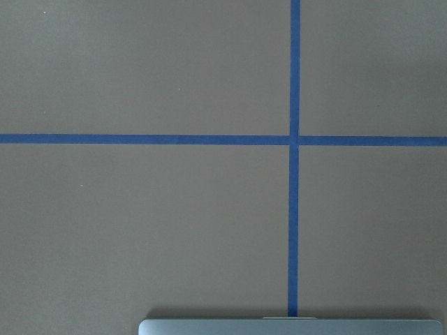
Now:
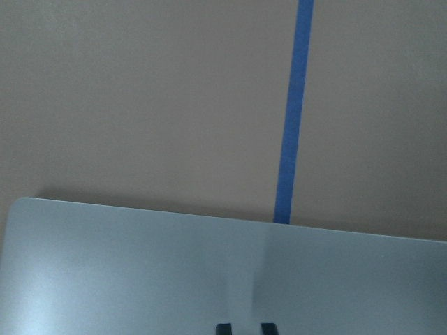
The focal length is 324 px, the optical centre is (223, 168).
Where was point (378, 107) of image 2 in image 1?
[346, 234]
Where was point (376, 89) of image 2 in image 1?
[344, 222]
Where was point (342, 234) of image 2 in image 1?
[329, 319]
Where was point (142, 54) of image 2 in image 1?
[195, 217]
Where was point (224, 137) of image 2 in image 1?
[252, 264]
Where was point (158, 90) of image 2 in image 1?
[208, 239]
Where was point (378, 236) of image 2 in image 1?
[351, 318]
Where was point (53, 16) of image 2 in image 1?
[137, 199]
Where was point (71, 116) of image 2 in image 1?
[158, 261]
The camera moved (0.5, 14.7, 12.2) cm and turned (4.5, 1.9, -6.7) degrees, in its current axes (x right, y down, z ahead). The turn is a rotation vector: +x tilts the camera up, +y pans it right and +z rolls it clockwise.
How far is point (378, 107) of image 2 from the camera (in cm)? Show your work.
Same point in image 1: (346, 234)
Lens distortion: small
With the camera's turn undone = (346, 234) rotated by (-4.5, -1.9, 6.7) degrees = (326, 274)
Shift in y = 274 - 107 = 167 px
Pixels from centre = 274 - 168 = 106 px
Depth = (focal length * move down - pixels from centre * move ahead) / shift = (324 * 14.7 - 106 * 12.2) / 167 = (4762.8 - 1293.2) / 167 = 3469.6 / 167 = 20.8 cm
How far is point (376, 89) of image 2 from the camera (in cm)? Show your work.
Same point in image 1: (344, 222)
Lens distortion: small
With the camera's turn undone = (344, 222) rotated by (-4.5, -1.9, 6.7) degrees = (325, 261)
Shift in y = 261 - 89 = 172 px
Pixels from centre = 261 - 168 = 93 px
Depth = (focal length * move down - pixels from centre * move ahead) / shift = (324 * 14.7 - 93 * 12.2) / 172 = (4762.8 - 1134.6) / 172 = 3628.2 / 172 = 21.1 cm
